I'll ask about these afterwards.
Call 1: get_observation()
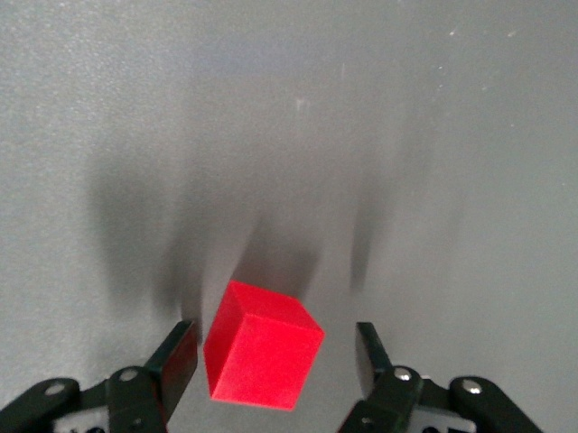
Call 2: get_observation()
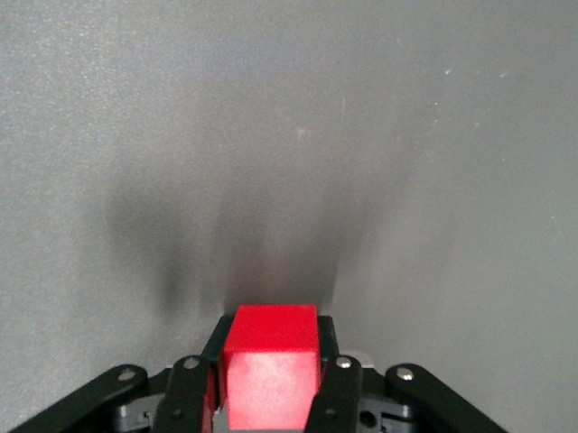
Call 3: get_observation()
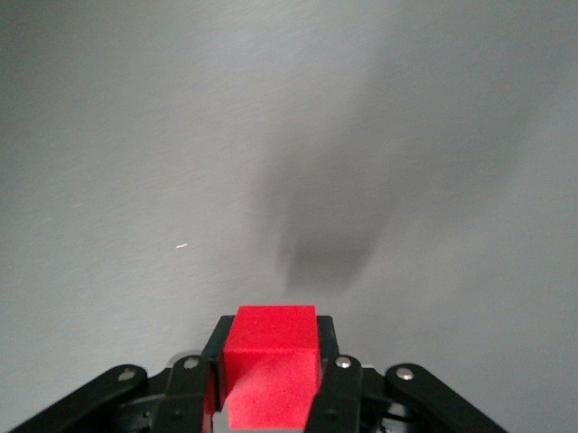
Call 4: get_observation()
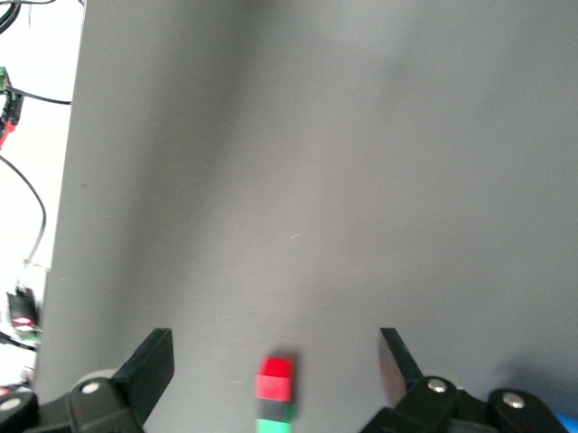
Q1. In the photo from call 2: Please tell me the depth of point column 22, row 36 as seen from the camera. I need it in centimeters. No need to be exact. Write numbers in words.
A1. Twelve centimetres.

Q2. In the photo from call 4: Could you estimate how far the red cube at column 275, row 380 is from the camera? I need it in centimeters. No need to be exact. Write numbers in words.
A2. Forty-two centimetres.

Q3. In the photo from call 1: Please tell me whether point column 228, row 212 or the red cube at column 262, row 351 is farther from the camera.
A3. Point column 228, row 212.

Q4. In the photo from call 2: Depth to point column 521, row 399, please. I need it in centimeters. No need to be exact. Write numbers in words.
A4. Twenty-three centimetres.

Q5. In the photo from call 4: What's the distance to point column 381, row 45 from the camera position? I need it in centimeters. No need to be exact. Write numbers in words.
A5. Thirty-five centimetres.

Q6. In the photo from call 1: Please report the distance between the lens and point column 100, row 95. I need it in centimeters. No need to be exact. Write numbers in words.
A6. Thirteen centimetres.

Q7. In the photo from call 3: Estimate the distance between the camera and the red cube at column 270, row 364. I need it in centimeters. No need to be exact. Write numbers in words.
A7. Twelve centimetres.

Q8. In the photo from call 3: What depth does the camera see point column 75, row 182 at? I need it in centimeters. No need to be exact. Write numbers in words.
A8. Twenty centimetres.

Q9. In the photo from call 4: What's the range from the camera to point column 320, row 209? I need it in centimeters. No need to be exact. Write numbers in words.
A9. Forty centimetres.

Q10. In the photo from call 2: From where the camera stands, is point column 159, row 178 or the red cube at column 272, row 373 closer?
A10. The red cube at column 272, row 373.

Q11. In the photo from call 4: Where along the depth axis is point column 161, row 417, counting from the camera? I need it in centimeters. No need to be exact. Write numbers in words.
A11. Fifty-one centimetres.

